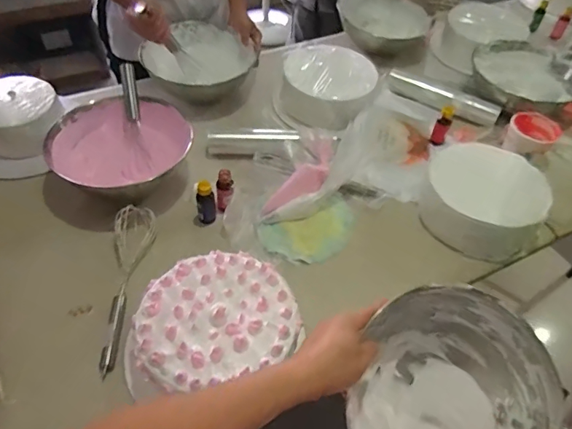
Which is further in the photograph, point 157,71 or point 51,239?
point 157,71

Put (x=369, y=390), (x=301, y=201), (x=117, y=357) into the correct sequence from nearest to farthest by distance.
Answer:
(x=369, y=390) < (x=117, y=357) < (x=301, y=201)

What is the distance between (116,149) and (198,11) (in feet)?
1.271

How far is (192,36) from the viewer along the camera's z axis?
40.22 inches

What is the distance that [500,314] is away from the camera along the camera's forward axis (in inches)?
20.54

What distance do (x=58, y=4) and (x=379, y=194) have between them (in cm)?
180.2

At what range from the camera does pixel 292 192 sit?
78.7cm

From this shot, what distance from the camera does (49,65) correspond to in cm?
214.1

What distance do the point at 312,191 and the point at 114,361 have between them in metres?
0.404

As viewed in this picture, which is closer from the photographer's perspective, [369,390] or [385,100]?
[369,390]

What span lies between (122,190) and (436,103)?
2.243ft

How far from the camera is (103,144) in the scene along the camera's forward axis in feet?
2.684

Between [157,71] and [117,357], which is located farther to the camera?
[157,71]

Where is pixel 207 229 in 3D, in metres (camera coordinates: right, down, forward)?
(-0.133, 0.025, 0.773)

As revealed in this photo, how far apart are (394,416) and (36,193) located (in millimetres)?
631

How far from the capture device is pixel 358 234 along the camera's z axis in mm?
739

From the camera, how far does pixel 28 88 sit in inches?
33.33

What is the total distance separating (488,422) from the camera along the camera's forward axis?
535mm

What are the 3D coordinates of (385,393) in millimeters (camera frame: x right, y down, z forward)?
(114, 205, 525)

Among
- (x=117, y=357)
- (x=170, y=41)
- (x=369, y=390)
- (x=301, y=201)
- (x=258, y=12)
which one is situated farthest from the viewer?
(x=258, y=12)

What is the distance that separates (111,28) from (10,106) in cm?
34.5

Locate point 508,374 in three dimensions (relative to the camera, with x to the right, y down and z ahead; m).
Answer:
(0.258, 0.186, 0.533)

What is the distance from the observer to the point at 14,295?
0.632 m
